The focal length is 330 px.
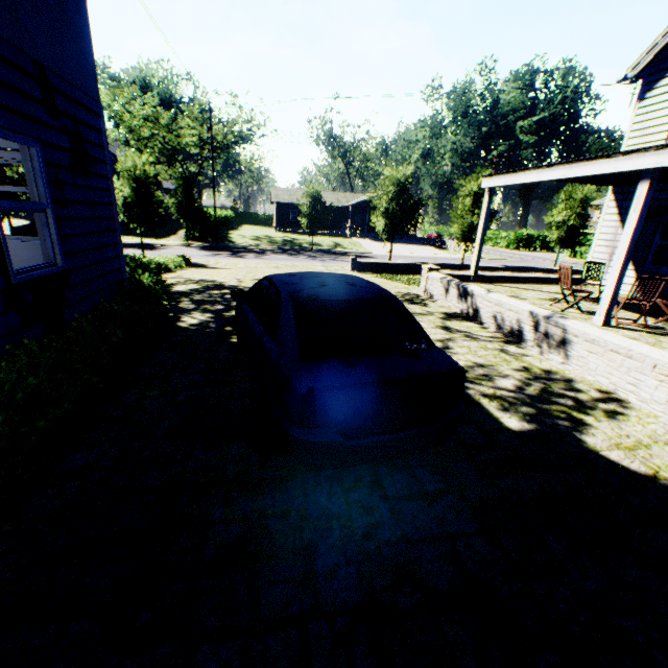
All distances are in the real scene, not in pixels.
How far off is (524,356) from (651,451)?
9.45ft

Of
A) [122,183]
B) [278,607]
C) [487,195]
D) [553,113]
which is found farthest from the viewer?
[553,113]

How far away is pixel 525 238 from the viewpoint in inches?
2211

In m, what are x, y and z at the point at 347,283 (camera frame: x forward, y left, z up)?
(4.13, -0.16, 0.63)

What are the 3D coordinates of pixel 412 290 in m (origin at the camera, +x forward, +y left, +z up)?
(12.45, -2.94, 1.61)

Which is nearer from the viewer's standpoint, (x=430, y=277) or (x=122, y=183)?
(x=430, y=277)

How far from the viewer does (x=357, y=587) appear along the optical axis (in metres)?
2.30

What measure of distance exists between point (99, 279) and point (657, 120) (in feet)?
52.4

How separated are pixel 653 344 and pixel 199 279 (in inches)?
506

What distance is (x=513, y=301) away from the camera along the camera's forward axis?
7688 millimetres

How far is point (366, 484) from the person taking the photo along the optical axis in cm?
319

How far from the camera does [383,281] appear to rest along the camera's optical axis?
15.2 metres

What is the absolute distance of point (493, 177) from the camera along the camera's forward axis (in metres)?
10.5

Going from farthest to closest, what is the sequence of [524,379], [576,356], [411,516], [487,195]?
[487,195] > [576,356] > [524,379] > [411,516]

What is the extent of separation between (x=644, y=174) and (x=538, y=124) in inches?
3310

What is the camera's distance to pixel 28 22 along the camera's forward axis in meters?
4.00

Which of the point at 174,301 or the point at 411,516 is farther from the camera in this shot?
the point at 174,301

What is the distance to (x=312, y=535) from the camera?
2646mm

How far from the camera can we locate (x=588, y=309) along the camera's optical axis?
29.0 ft

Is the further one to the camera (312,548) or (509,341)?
(509,341)

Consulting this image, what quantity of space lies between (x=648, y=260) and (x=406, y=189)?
15.8 meters

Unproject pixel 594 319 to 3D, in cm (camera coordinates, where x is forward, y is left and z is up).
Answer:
(743, -579, 31)

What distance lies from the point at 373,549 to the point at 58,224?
5.50 metres
